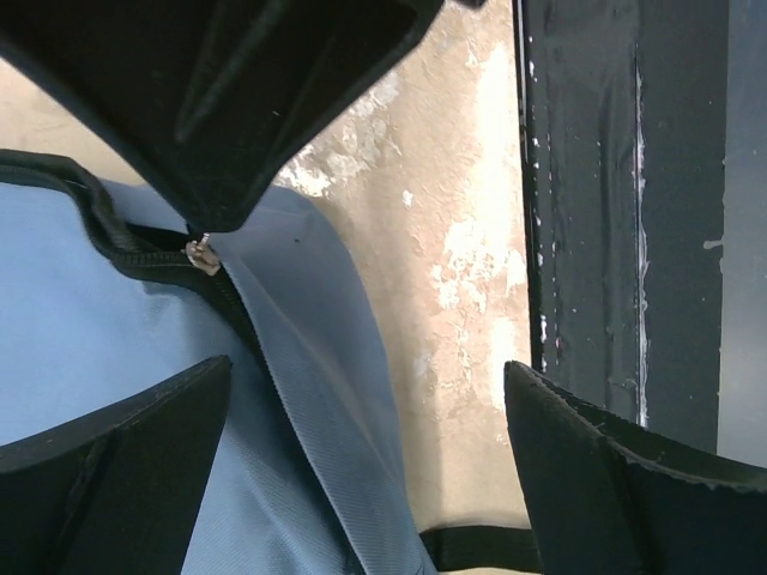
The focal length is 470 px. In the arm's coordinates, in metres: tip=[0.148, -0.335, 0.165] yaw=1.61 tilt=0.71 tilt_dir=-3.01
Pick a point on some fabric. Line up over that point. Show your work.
Fabric: pixel (307, 482)
Going straight down, the gripper lands at: (394, 297)
Error right in the picture ≈ -0.023 m
Error up in the picture ≈ -0.048 m
Picture right, in the arm's axes = (cos(yaw), sin(yaw)) = (cos(1.61), sin(1.61)) = (-0.039, 0.999)
Picture up, in the arm's axes = (-sin(yaw), cos(yaw)) = (-0.999, -0.039)
Move = error right × picture right + error up × picture up = -0.023 × (-0.039, 0.999) + (-0.048) × (-0.999, -0.039) = (0.049, -0.021) m
Target = tip + move = (0.148, -0.335) + (0.049, -0.021) = (0.197, -0.356) m
Length of the move = √(0.049² + (-0.021)²) = 0.053 m
Lined up before the move (within 0.02 m)? 0.053 ≥ 0.02, so no
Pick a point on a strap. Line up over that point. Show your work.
Strap: pixel (472, 545)
Going straight down, the gripper lands at: (394, 297)
Error right in the picture ≈ 0.057 m
Error up in the picture ≈ -0.173 m
Picture right, in the arm's axes = (cos(yaw), sin(yaw)) = (cos(1.61), sin(1.61)) = (-0.039, 0.999)
Picture up, in the arm's axes = (-sin(yaw), cos(yaw)) = (-0.999, -0.039)
Move = error right × picture right + error up × picture up = 0.057 × (-0.039, 0.999) + (-0.173) × (-0.999, -0.039) = (0.171, 0.064) m
Target = tip + move = (0.148, -0.335) + (0.171, 0.064) = (0.319, -0.271) m
Length of the move = √(0.171² + 0.064²) = 0.183 m
Lined up before the move (within 0.02 m)? 0.183 ≥ 0.02, so no
